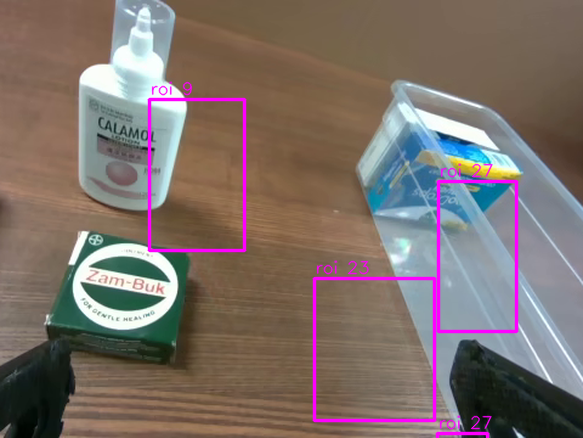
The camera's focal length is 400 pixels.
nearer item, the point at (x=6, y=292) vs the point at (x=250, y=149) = the point at (x=6, y=292)
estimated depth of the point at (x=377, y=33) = 23.7 in
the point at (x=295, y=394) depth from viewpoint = 9.4 in
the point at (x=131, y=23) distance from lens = 7.7 in
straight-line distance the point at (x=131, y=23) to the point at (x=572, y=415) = 8.8 in
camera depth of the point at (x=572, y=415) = 2.5 in
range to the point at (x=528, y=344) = 8.7 in
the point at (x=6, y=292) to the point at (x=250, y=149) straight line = 9.5 in
